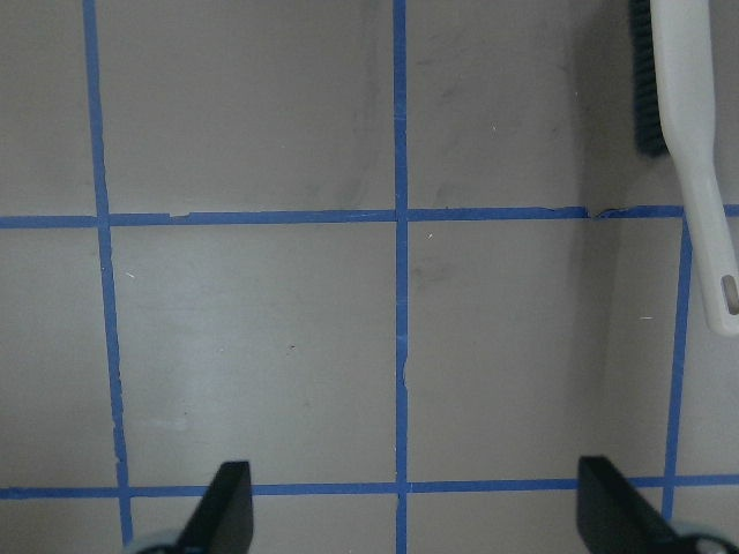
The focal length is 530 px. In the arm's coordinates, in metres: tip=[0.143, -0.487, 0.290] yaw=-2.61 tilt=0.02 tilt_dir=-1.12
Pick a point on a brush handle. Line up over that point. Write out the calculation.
Brush handle: at (681, 22)
Where the gripper would land: (387, 320)
Offset right in the picture ≈ 0.207 m
Offset up in the picture ≈ 0.217 m
Picture right, in the arm's axes = (cos(yaw), sin(yaw)) = (cos(-2.61), sin(-2.61)) = (-0.862, -0.507)
Picture up, in the arm's axes = (-sin(yaw), cos(yaw)) = (0.507, -0.862)
Move = offset right × picture right + offset up × picture up = 0.207 × (-0.862, -0.507) + 0.217 × (0.507, -0.862) = (-0.068, -0.292) m
Target = tip + move = (0.143, -0.487) + (-0.068, -0.292) = (0.075, -0.779) m
Distance to move = √((-0.068)² + (-0.292)²) = 0.300 m
Already lined up (within 0.02 m)? 0.300 ≥ 0.02, so no
